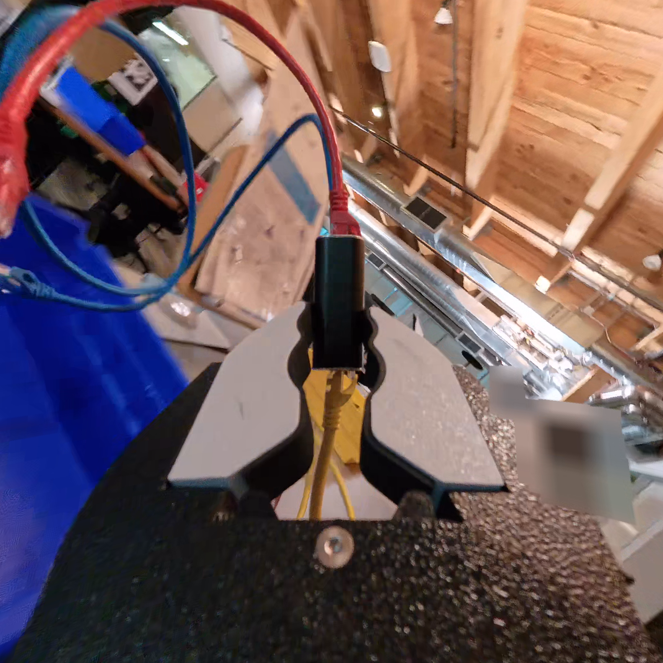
Please tell me the depth of the switch located at (338, 302) as seen from the camera. Use a full sentence. Answer: The camera depth at the switch located at (338, 302) is 12.2 cm.
Please tell me the depth of the spot at pixel (495, 496) as seen from the camera. Use a full sentence. Answer: The camera depth at the spot at pixel (495, 496) is 5.9 cm.
Please tell me the depth of the spot at pixel (461, 260) as seen from the camera. Use a full sentence. Answer: The camera depth at the spot at pixel (461, 260) is 413.8 cm.
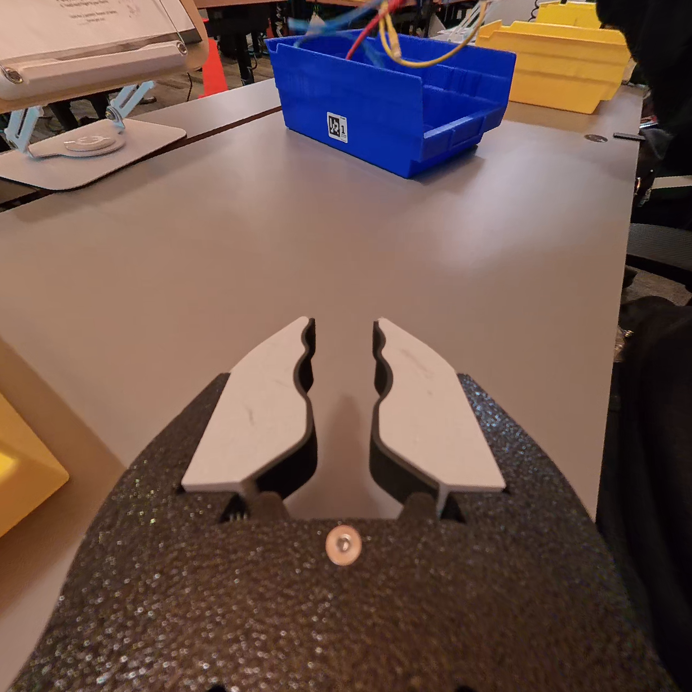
Please tell me the depth of the spot at pixel (39, 201) as seen from the camera. Use a full sentence. Answer: The camera depth at the spot at pixel (39, 201) is 33.1 cm.
Please tell me the depth of the blue bin located at (375, 108) as seen from the camera. Use a full sentence. Answer: The camera depth at the blue bin located at (375, 108) is 35.3 cm.
Please tell me the depth of the grey table located at (224, 243) as seen from the camera. Use a full sentence. Answer: The camera depth at the grey table located at (224, 243) is 29.2 cm.
